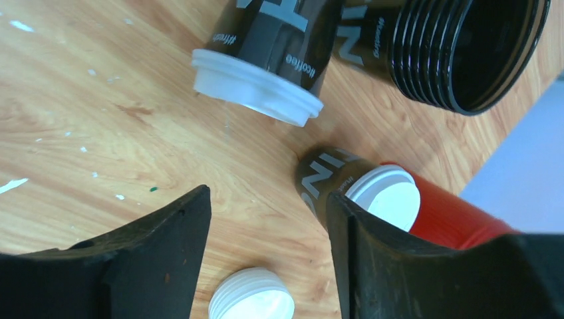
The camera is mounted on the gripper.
Which of these is closer to the viewer: point (342, 56) or the lidded cup seen at (272, 40)? lidded cup seen at (272, 40)
Which of these is closer to the viewer: point (490, 167) or point (332, 289)? point (332, 289)
Which of these is closer to the viewer: point (427, 155) or point (28, 185)? point (28, 185)
Work out how far point (228, 220) is from the camera's viewpoint. Report lengths in inches. 11.3
Could you tell me how far apart point (427, 155) and the lidded cup seen at (272, 40) really are? Report lengths in inches. 13.6
How far back from the lens is point (242, 230)? Report lengths in inches. 11.9
How distant is point (242, 230) from point (28, 185)? Report lengths in inches. 7.1
